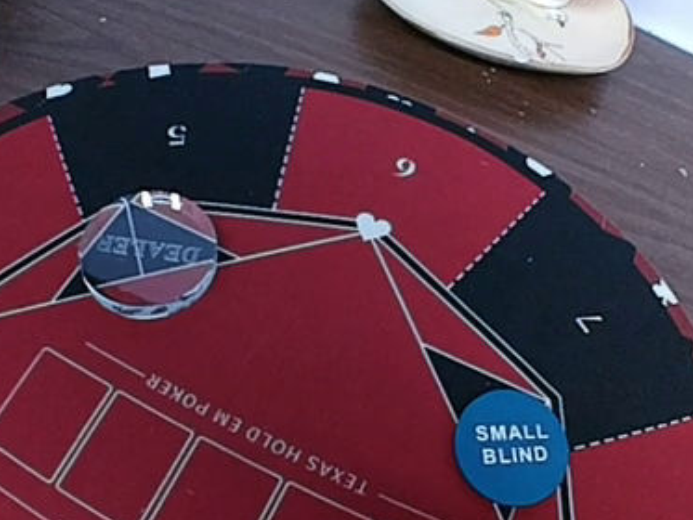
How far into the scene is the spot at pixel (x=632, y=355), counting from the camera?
It's about 0.270 m away.

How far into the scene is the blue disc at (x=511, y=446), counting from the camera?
It's about 0.234 m away.

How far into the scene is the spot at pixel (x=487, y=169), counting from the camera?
It's about 0.323 m away.

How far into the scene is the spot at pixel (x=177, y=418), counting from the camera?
It's about 0.227 m away.

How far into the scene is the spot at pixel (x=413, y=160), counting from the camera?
It's about 0.319 m away.

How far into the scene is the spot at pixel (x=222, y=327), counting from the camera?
It's about 0.250 m away.

